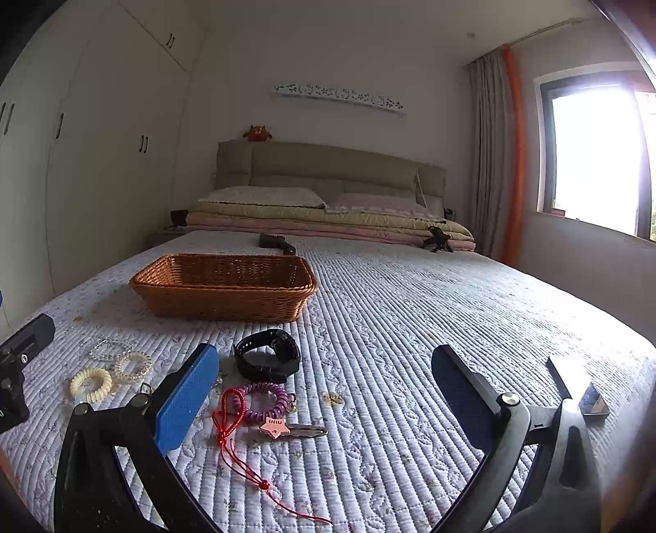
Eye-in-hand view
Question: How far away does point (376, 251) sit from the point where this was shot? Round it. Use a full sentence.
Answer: From the viewpoint of this photo, point (376, 251) is 103 centimetres away.

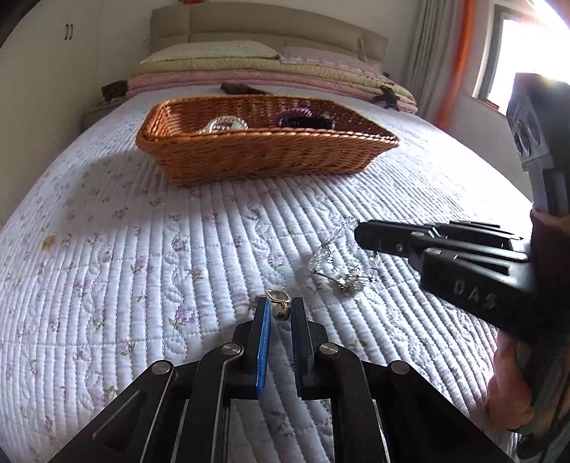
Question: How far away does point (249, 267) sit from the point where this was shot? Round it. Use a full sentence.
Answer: From the viewpoint of this photo, point (249, 267) is 15 centimetres away.

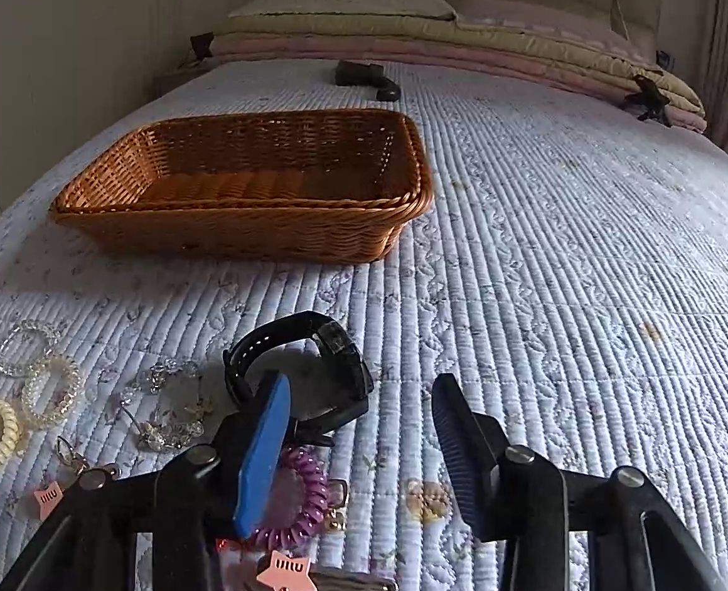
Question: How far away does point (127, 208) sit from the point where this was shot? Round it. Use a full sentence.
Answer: From the viewpoint of this photo, point (127, 208) is 21 centimetres away.

